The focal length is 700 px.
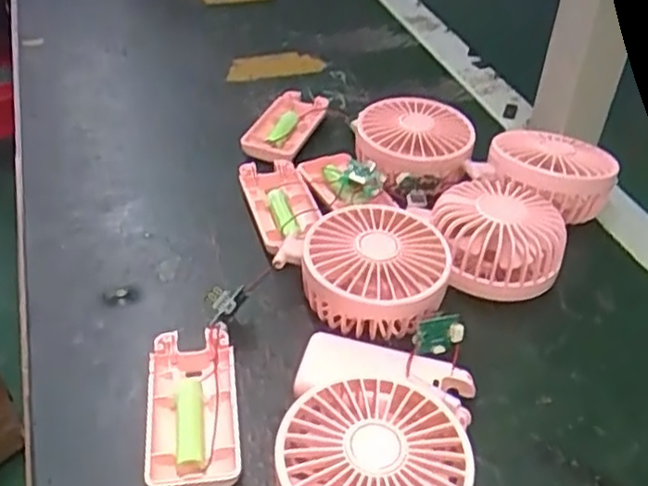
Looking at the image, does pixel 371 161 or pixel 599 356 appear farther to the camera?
pixel 371 161

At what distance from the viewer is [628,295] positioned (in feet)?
1.510

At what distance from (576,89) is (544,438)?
275 millimetres

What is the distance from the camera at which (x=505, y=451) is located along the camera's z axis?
14.27 inches

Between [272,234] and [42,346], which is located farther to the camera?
[272,234]

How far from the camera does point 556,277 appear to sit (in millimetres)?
447

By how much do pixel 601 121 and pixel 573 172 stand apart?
0.103 metres

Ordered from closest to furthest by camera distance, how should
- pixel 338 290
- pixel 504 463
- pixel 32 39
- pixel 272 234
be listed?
pixel 504 463, pixel 338 290, pixel 272 234, pixel 32 39

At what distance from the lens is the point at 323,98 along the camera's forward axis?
2.027 ft

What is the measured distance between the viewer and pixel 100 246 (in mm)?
473

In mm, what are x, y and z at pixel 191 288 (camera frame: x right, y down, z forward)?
(-83, 29, 436)

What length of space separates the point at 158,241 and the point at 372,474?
0.797ft

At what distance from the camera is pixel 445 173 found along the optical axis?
1.675 ft

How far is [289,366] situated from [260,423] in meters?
0.040

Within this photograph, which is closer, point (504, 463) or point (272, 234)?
point (504, 463)

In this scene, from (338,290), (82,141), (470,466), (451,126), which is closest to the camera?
(470,466)

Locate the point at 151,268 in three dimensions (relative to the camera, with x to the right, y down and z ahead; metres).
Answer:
(-0.112, 0.017, 0.453)

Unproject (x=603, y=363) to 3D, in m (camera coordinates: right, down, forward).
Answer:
(0.168, 0.072, 0.418)

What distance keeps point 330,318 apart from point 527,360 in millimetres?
120

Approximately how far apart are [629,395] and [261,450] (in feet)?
0.700

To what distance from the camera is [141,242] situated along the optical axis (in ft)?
1.559

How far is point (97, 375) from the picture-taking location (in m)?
0.390

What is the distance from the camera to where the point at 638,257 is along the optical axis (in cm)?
48.6
